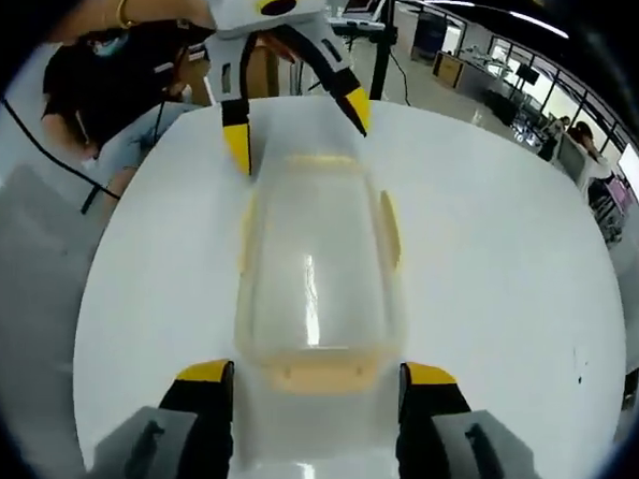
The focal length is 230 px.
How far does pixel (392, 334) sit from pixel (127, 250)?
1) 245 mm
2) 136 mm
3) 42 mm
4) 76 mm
1
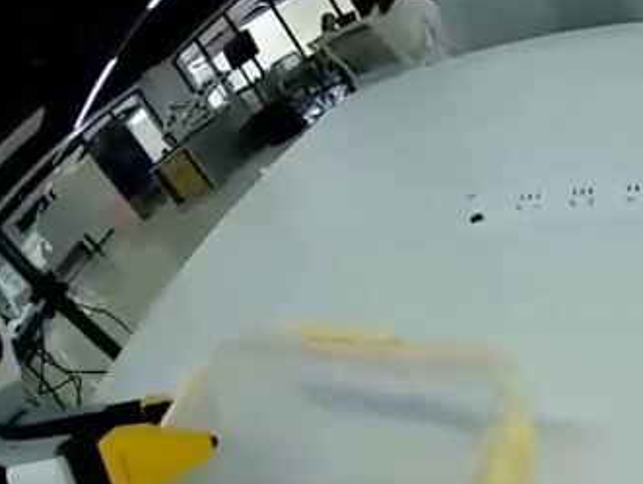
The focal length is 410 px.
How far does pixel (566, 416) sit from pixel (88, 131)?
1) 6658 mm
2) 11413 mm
1
